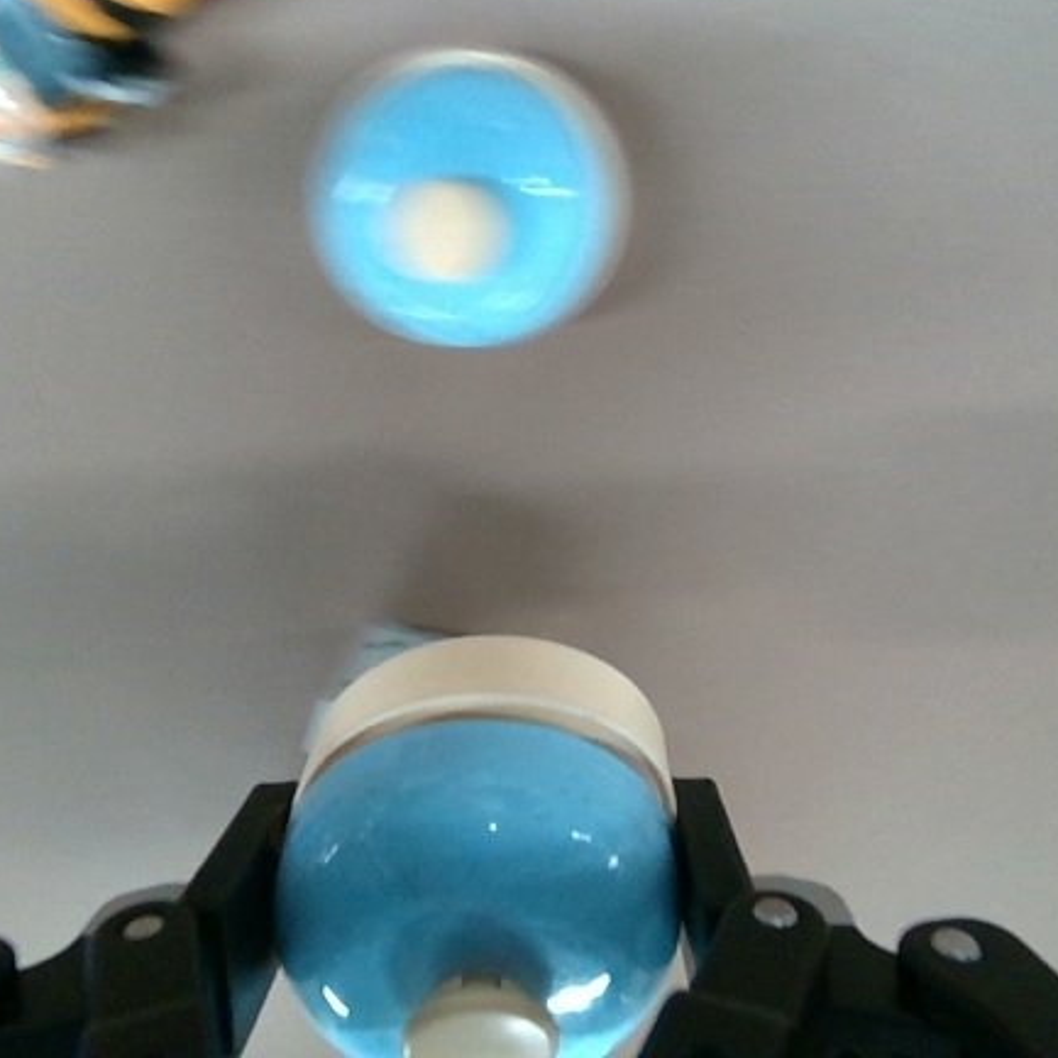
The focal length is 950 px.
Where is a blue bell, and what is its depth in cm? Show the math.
Position in the image: (475, 851)
Opposite edges: (284, 846), (673, 846)
Apparent span = 673 - 284 = 389 px
Actual span ≈ 5.0 cm
Distance = focal length × actual span / apparent span = 950 × 5.0 / 389 = 12.2 cm
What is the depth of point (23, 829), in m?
0.34
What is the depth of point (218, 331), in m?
0.24
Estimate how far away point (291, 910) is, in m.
0.12
